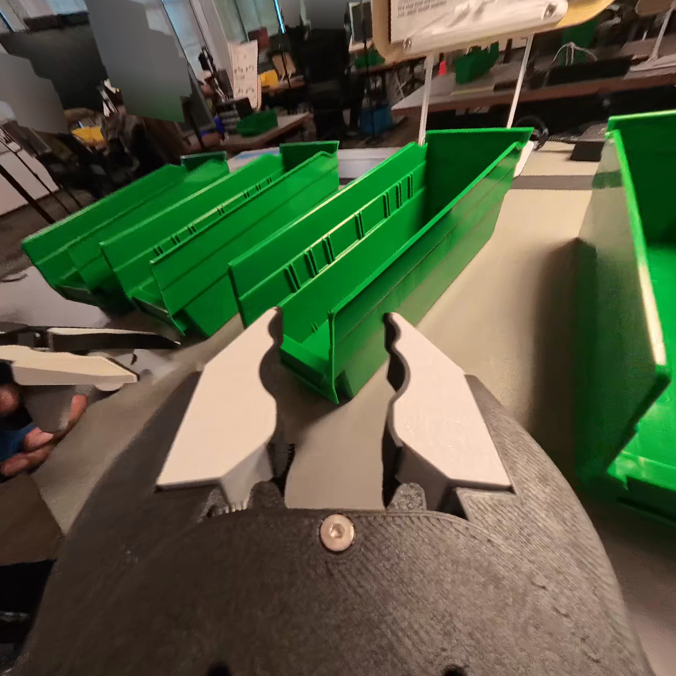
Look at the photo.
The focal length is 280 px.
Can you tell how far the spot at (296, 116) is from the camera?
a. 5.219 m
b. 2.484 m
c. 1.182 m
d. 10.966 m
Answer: b
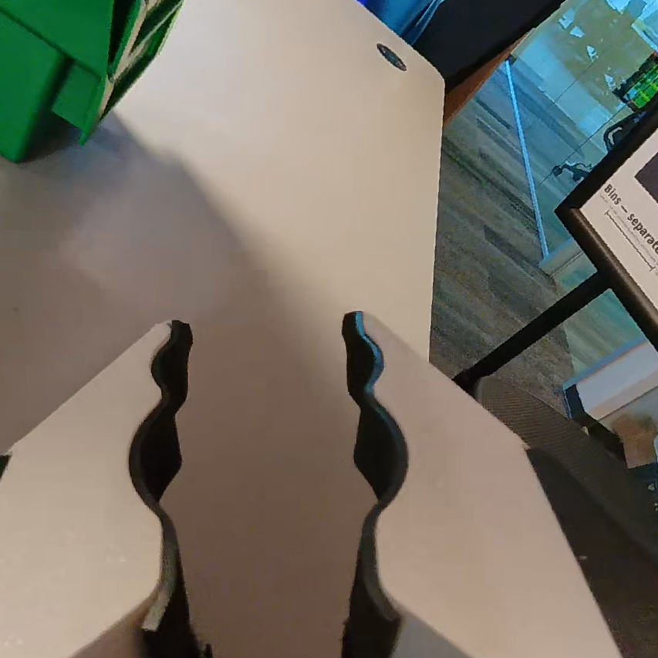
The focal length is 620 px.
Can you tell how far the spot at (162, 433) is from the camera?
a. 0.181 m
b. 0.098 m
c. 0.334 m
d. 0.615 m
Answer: b
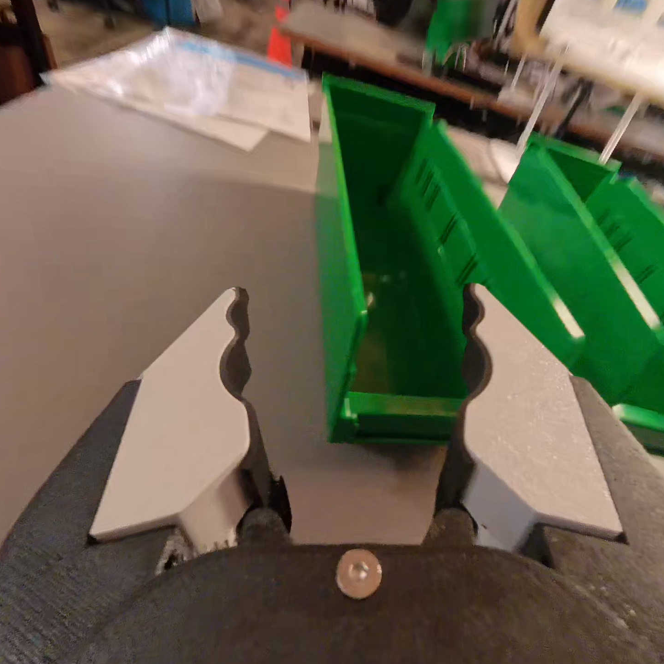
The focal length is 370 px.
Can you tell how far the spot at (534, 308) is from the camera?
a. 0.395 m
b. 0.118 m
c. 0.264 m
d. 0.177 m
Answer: d
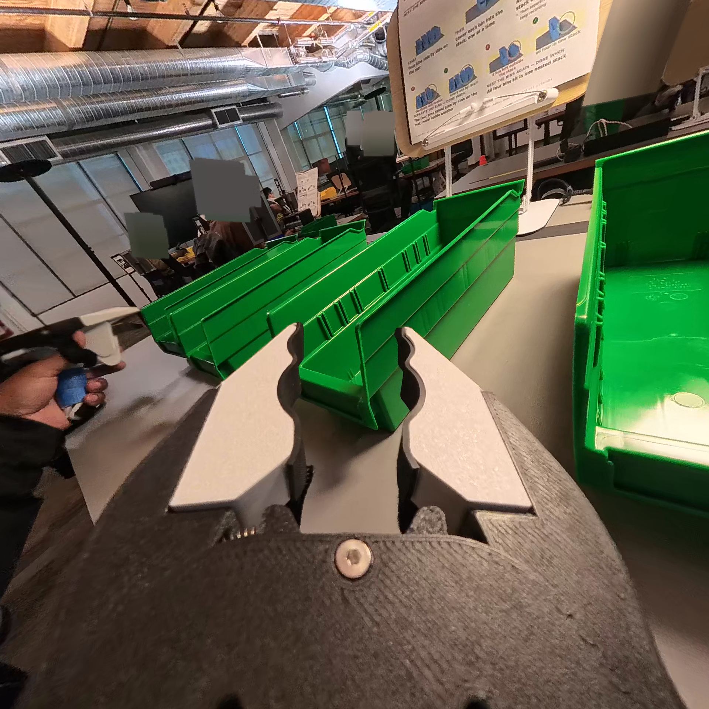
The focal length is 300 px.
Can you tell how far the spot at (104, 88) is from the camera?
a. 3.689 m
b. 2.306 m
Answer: a
